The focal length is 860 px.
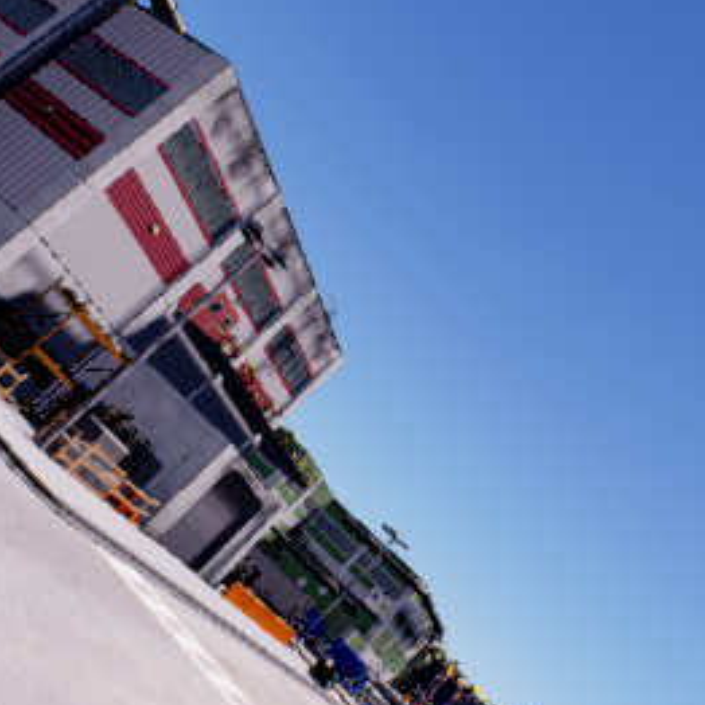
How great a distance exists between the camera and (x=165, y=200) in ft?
119

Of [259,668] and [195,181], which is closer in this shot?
[259,668]

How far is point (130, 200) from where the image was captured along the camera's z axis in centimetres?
3484

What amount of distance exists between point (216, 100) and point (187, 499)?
53.2ft

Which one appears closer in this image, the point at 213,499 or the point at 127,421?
the point at 127,421

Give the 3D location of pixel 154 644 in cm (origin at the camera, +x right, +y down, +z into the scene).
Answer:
(-410, 604, 1811)

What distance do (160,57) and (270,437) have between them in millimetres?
21270

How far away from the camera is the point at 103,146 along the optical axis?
33.0m

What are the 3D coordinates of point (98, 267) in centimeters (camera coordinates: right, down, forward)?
(-1048, -354, 3571)

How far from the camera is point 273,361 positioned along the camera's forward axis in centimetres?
4976

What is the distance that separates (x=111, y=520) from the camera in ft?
92.2

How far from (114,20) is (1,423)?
20660mm

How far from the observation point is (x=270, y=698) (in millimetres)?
27711

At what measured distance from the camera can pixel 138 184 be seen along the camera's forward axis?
3463cm

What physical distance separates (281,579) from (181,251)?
45048mm

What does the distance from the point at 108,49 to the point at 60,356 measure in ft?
43.0

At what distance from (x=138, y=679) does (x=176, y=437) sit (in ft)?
71.9

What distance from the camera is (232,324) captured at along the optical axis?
147ft

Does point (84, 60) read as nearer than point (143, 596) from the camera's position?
No

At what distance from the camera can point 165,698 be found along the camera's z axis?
1477 centimetres

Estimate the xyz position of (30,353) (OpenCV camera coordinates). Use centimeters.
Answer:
(-1332, 1, 3600)

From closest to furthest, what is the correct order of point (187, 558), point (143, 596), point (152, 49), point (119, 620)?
point (119, 620) → point (143, 596) → point (152, 49) → point (187, 558)

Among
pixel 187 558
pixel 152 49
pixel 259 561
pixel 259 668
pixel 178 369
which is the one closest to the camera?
pixel 259 668
